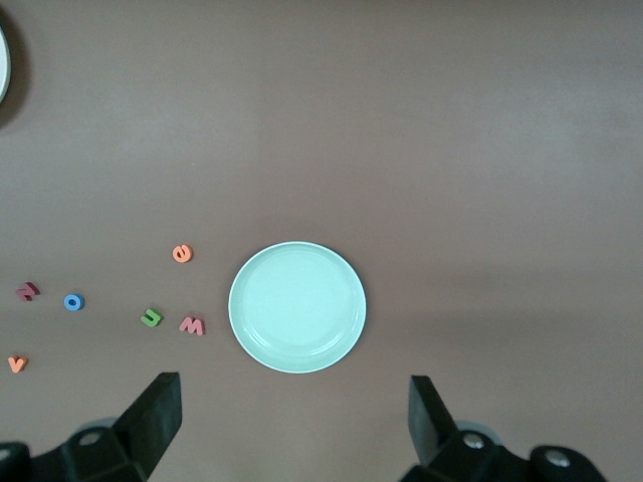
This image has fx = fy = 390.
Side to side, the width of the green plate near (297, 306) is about 20.0 cm.
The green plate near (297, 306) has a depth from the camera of 58.3 cm.
